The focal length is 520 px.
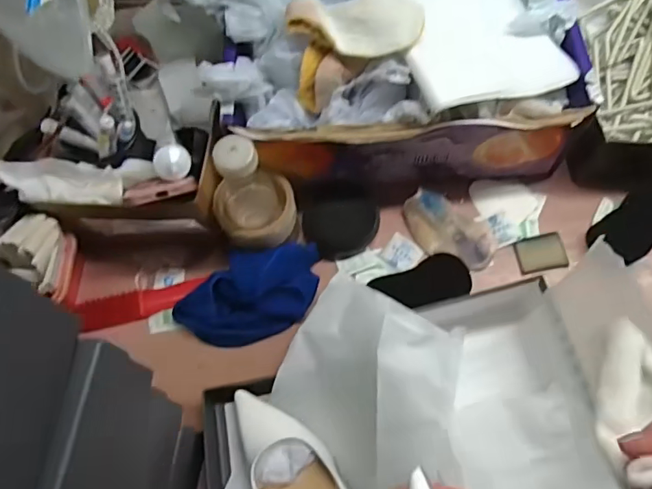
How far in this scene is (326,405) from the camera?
0.53 m

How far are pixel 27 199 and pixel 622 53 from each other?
74.3 cm

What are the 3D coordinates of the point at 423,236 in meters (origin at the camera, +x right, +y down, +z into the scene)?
(0.121, -0.010, 0.634)

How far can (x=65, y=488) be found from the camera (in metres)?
0.30

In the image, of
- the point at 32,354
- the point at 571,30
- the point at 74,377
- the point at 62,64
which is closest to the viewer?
the point at 32,354

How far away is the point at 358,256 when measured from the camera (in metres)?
0.63

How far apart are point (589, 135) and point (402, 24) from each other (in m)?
0.26

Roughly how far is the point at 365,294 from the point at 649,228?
0.38m

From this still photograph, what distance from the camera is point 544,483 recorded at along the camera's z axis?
0.48 metres

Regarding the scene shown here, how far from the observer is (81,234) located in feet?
2.03

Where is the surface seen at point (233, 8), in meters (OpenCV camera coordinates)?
(-0.099, -0.254, 0.558)

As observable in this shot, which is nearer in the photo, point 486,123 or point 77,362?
point 77,362

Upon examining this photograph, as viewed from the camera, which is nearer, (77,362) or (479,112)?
(77,362)

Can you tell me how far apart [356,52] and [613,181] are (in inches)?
14.47

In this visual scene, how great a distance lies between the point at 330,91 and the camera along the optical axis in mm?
534

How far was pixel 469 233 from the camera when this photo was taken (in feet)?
2.02

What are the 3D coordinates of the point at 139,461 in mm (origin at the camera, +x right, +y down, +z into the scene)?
(-137, 161, 399)

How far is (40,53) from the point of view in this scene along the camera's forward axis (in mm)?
492

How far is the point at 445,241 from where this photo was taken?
2.043 feet

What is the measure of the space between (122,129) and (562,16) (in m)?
0.51

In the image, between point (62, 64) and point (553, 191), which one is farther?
point (553, 191)

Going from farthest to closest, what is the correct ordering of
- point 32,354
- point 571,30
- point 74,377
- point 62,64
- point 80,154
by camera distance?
point 80,154 → point 571,30 → point 62,64 → point 74,377 → point 32,354

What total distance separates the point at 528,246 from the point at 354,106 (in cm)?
27.5
